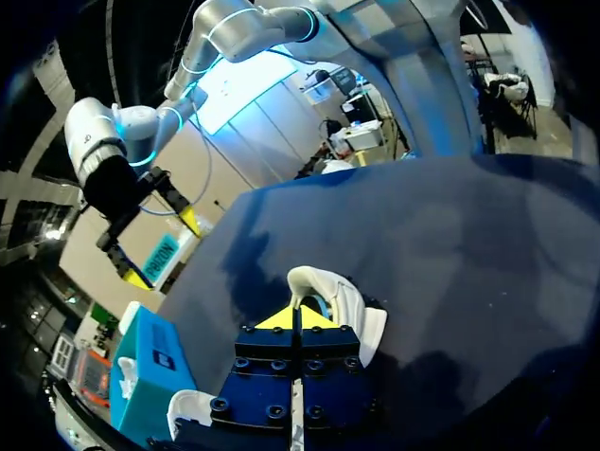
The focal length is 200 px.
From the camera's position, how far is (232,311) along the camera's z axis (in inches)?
15.56

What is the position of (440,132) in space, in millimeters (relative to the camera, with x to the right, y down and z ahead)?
(466, -312, 489)

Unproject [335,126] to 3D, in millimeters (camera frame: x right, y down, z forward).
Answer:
(480, -1337, 2441)

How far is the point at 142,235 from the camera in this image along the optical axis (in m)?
1.461

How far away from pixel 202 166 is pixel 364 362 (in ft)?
6.888

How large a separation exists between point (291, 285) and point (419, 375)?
173mm

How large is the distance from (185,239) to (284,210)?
1315 mm

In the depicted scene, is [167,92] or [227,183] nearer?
[167,92]

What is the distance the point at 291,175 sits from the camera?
2597mm

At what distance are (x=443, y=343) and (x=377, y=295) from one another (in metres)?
0.114

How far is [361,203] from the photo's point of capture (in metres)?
0.385

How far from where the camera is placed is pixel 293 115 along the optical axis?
2449mm

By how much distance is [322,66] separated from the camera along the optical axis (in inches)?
87.41

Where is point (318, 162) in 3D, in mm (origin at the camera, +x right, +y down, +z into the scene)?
(262, -892, 2733)

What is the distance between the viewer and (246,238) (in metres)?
0.602

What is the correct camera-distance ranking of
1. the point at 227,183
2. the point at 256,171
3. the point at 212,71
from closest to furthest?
the point at 212,71 → the point at 227,183 → the point at 256,171

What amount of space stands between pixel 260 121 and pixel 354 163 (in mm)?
1234

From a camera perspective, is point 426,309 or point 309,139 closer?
point 426,309

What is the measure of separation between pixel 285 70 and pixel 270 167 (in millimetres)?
1173

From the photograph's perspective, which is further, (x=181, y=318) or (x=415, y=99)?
(x=181, y=318)

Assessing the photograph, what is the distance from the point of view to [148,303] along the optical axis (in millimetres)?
1498

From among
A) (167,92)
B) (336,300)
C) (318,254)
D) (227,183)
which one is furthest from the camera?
(227,183)

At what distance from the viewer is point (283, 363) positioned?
0.065 metres
